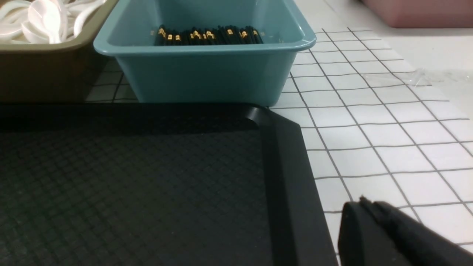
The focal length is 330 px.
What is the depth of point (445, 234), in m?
0.270
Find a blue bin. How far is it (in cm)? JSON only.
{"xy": [199, 74], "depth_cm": 36.3}
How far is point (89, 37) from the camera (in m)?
0.367
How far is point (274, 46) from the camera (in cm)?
33.7
